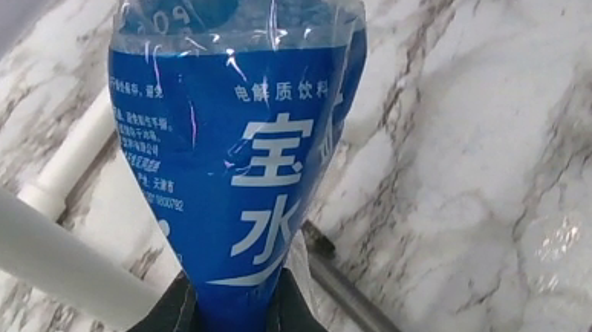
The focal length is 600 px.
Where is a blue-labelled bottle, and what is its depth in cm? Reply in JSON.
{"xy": [237, 46], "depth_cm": 10.0}
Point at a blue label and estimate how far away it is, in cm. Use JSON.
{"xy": [227, 136], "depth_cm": 10.3}
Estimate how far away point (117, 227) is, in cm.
42.7
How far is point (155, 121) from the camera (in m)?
0.108
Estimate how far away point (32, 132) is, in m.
0.521
